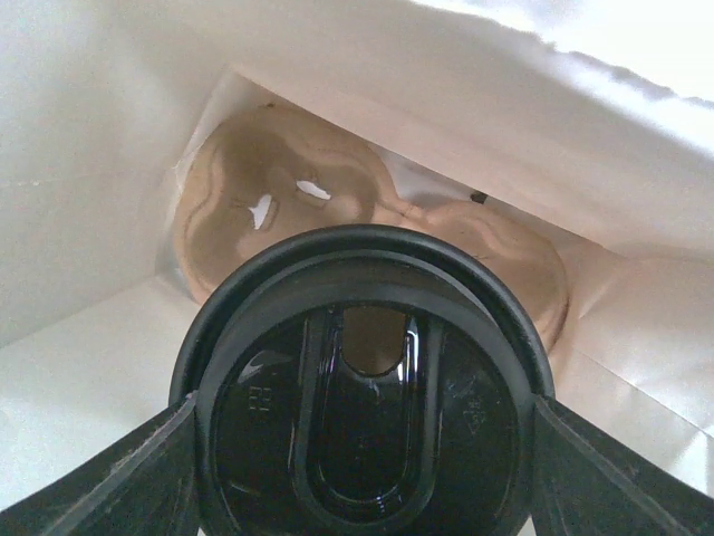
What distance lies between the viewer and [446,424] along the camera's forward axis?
89 mm

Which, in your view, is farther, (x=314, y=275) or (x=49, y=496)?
(x=314, y=275)

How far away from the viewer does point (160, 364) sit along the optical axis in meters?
0.228

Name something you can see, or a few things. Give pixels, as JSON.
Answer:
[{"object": "pulp tray", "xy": [269, 201]}]

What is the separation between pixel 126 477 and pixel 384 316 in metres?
0.052

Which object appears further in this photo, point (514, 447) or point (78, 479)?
point (514, 447)

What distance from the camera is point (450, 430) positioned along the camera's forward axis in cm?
8.9

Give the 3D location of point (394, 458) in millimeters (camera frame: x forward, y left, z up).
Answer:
(90, -9, -39)

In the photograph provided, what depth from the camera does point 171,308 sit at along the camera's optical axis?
0.244 m

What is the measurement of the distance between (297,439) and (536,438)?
0.160 feet

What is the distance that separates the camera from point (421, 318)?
3.42 inches

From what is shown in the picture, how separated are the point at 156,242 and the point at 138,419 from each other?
0.101m

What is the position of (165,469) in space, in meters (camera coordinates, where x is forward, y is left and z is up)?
(0.078, 0.034, -0.036)

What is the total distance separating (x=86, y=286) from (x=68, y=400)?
5.9 cm

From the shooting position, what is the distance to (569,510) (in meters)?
0.078

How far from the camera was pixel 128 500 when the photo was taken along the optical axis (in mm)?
68

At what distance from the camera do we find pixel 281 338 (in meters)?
0.087

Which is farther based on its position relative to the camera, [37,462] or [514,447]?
[37,462]
